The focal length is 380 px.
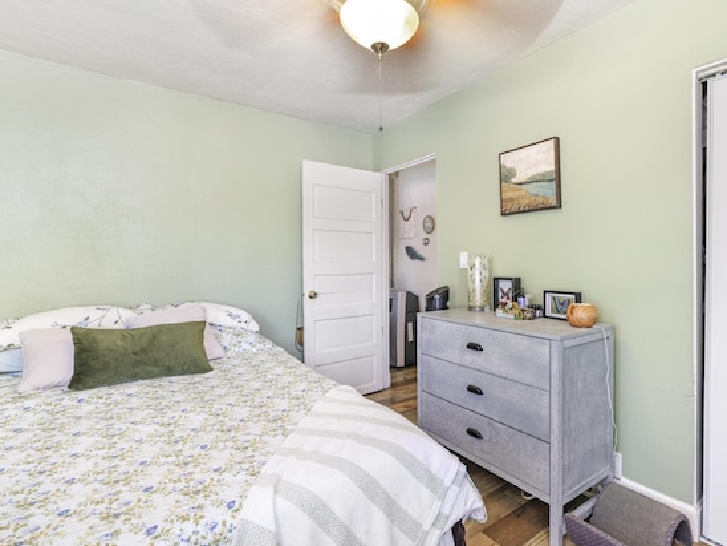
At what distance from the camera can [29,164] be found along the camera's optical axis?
7.65ft

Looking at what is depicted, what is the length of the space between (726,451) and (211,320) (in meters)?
2.69

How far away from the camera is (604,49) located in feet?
6.11

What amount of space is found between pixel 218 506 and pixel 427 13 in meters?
2.13

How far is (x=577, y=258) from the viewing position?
199cm

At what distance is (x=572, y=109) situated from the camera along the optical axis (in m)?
2.00

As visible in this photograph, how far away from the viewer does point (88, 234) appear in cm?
249

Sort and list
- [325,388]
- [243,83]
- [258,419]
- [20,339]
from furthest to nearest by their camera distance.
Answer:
[243,83] → [20,339] → [325,388] → [258,419]

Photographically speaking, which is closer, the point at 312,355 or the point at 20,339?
the point at 20,339

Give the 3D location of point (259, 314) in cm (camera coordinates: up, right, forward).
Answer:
(-33, -83, 308)

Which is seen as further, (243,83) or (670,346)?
(243,83)

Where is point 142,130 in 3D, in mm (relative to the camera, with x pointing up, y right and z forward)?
(965, -1498, 2642)

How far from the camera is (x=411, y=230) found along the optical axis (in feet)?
15.1

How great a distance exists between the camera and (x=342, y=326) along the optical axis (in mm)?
3252

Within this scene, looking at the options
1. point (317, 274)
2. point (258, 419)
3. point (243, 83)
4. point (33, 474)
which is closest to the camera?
point (33, 474)

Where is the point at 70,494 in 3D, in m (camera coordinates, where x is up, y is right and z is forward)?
(-0.54, -0.71, 0.95)

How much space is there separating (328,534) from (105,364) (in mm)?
1434

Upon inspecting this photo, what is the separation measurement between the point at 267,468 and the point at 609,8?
7.97ft

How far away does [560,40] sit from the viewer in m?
2.03

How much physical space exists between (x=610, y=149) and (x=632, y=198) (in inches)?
10.9

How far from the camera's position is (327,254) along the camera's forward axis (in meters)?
3.18

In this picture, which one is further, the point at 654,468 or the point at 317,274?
the point at 317,274

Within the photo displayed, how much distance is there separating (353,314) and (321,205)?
966 mm
